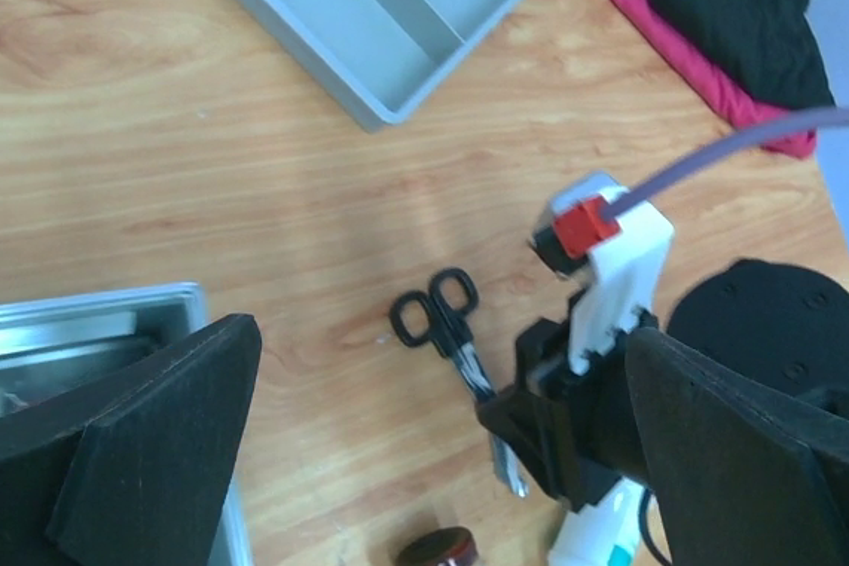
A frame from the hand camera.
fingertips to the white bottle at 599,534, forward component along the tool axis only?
About 0.037 m, forward only.

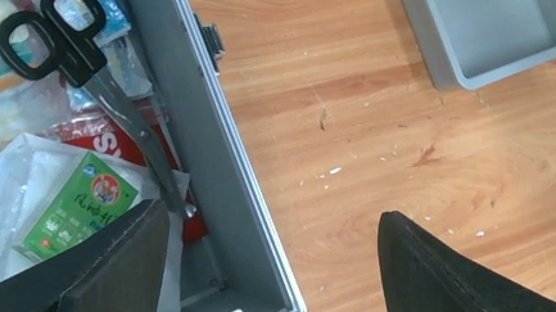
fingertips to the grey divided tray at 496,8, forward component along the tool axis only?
About 0.298 m, forward only.

